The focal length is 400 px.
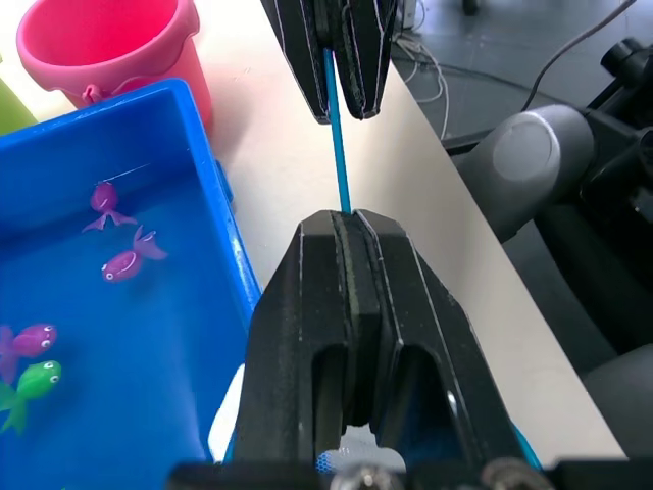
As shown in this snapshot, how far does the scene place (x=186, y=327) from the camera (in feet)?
0.758

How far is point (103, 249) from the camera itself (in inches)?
10.19

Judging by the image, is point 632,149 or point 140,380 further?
point 632,149

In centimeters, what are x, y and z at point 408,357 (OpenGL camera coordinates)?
(1.2, -1.6, -5.7)

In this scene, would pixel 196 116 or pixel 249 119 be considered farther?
pixel 249 119

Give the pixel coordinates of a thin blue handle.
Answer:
(335, 132)

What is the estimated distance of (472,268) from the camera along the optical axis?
0.867 ft

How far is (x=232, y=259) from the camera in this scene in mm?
179

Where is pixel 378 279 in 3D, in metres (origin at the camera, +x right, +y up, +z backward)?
(0.008, -0.005, -0.064)

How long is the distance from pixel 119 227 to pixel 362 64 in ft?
0.762

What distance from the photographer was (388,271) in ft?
0.211

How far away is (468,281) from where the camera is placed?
10.23 inches

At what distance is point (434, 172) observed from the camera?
12.16 inches

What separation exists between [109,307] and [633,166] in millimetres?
394

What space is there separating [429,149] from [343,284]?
28.3 cm

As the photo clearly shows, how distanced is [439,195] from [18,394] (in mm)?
288

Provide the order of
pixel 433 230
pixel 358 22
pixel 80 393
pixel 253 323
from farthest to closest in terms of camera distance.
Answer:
pixel 433 230
pixel 80 393
pixel 358 22
pixel 253 323

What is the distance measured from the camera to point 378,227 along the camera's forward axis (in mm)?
73
